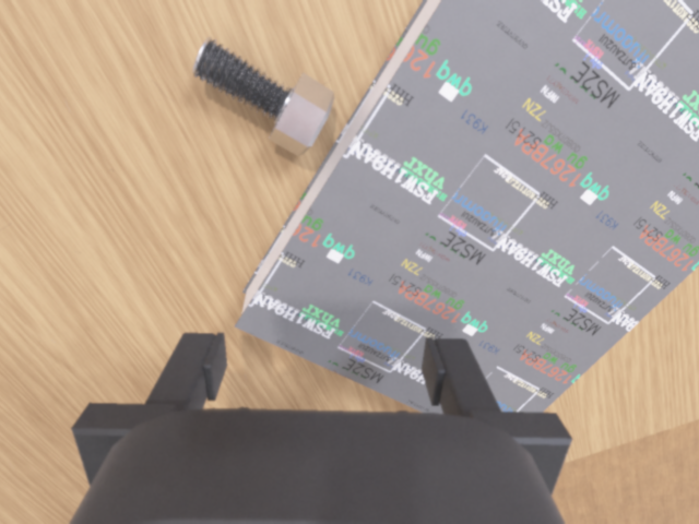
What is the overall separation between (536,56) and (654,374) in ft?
0.730

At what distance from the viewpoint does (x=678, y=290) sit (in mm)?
245

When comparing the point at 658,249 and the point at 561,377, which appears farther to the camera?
the point at 561,377

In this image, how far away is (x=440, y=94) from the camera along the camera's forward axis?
0.502ft

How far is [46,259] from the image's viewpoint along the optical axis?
0.194m

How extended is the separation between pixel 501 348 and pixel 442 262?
58 millimetres

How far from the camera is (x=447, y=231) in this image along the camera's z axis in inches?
6.97

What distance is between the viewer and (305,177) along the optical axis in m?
0.192

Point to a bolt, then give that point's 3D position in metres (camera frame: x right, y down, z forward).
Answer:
[286, 106], at (-0.023, -0.057, 0.154)

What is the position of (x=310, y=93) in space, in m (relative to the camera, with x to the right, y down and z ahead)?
(-0.015, -0.063, 0.158)

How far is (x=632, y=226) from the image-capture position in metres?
0.186

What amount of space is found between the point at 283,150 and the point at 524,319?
13.5 centimetres

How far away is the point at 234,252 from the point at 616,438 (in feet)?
0.918

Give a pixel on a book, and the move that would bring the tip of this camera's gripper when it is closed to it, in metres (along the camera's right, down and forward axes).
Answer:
(529,188), offset (0.080, -0.061, 0.024)

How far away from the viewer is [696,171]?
0.585ft

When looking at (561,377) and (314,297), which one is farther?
(561,377)

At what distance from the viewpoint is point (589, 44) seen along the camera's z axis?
152mm

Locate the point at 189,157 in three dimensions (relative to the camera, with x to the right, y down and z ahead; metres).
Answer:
(-0.070, -0.046, 0.182)

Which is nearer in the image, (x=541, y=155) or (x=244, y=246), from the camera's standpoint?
(x=541, y=155)
